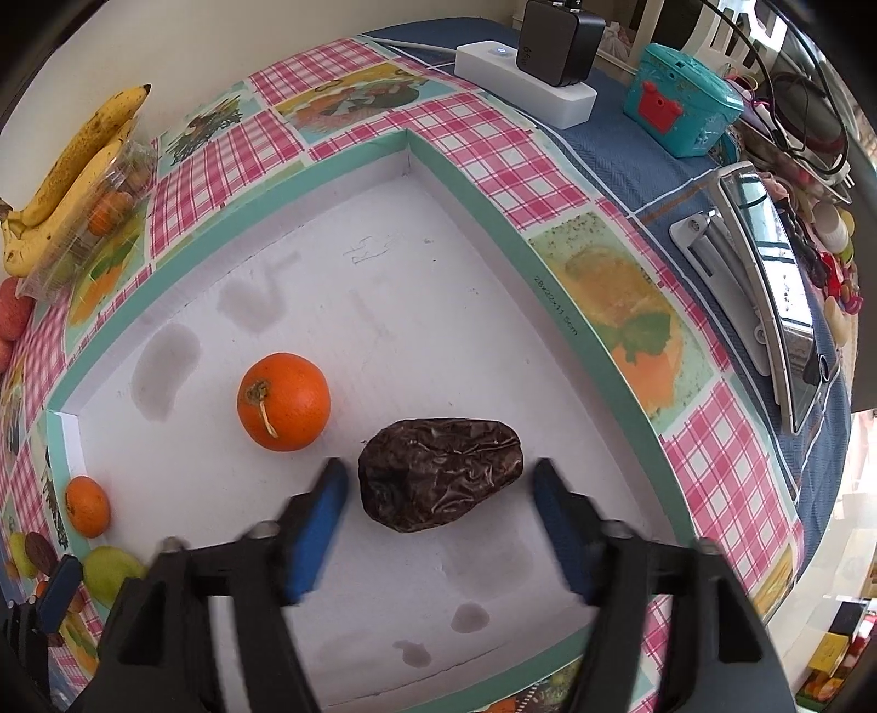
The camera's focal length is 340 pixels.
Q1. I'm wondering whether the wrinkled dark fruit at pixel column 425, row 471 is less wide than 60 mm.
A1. Yep

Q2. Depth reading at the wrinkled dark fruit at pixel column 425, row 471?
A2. Approx. 96 mm

